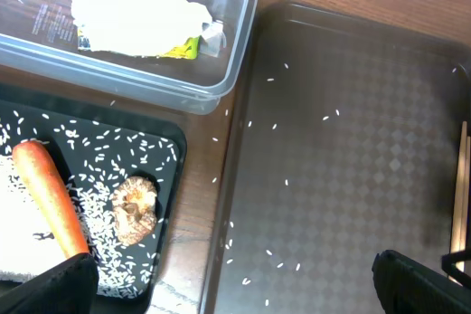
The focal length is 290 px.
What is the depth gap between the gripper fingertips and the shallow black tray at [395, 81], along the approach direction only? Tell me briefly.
28.4 cm from the fingertips.

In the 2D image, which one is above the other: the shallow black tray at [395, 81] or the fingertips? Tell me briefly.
The shallow black tray at [395, 81] appears above the fingertips in the 2D image.

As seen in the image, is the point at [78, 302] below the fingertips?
Yes.

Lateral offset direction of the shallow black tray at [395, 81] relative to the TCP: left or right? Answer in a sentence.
That's right.

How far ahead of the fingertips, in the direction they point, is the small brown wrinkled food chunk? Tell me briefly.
The small brown wrinkled food chunk: 16.9 cm.

